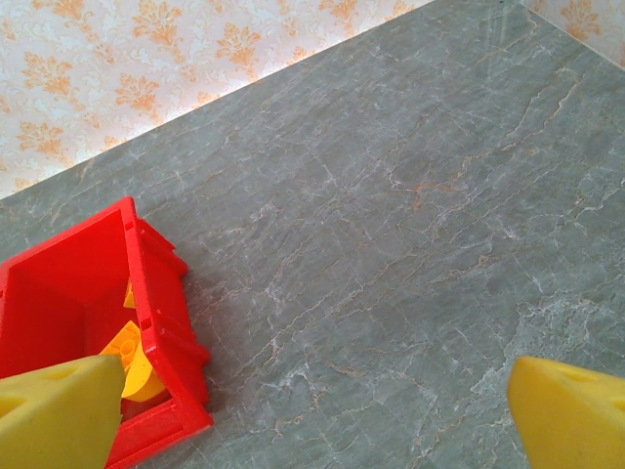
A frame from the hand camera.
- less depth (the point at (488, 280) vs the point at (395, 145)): point at (488, 280)
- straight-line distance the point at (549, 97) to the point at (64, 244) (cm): 43
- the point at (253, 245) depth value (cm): 34
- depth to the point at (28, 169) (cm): 52
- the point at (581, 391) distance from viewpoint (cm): 7
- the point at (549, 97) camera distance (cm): 34
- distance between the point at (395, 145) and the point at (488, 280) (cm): 16
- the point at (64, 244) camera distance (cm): 30
